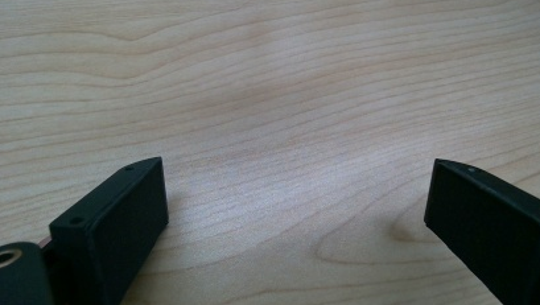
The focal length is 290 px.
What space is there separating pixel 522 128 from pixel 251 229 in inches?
5.10

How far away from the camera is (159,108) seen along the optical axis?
12.0cm

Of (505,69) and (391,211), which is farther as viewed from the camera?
(505,69)

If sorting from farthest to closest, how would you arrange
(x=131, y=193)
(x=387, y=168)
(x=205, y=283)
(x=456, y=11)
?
(x=456, y=11)
(x=387, y=168)
(x=205, y=283)
(x=131, y=193)

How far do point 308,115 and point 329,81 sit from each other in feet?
0.076

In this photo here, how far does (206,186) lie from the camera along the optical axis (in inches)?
4.13

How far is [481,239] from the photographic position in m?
0.071

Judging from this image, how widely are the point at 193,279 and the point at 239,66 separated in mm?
92

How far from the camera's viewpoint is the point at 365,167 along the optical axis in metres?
0.114

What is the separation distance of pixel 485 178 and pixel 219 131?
0.089m

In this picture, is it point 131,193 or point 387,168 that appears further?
point 387,168

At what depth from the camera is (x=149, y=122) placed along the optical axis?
11.6 centimetres

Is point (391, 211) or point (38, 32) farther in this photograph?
point (38, 32)

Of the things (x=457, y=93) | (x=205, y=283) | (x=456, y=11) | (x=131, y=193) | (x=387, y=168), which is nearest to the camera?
(x=131, y=193)

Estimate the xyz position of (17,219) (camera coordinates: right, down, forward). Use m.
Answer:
(-0.084, 0.023, 0.095)

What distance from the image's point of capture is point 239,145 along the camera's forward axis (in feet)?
0.374

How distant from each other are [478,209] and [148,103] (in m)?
0.120

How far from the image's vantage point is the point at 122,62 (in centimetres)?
13.1

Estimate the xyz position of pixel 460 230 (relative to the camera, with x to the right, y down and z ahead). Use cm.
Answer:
(5.2, 2.1, 7.7)

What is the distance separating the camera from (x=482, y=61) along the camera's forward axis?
0.149m

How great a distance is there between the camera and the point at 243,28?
0.485 feet

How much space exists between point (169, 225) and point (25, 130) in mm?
71

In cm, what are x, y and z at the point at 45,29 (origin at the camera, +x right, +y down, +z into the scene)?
(-10.9, -6.0, 13.8)
